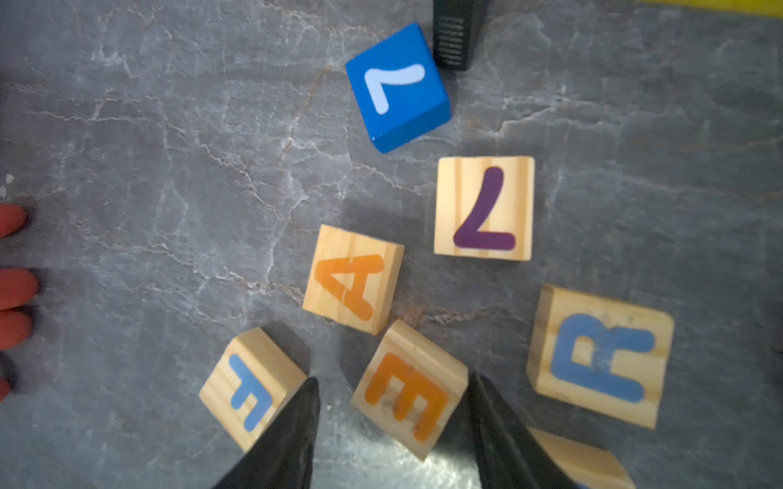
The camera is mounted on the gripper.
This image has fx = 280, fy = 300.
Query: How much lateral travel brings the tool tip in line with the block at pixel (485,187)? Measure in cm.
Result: right 2.8
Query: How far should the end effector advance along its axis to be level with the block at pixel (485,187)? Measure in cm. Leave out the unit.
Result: 2.1
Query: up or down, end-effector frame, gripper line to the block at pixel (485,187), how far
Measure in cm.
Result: up 6.3
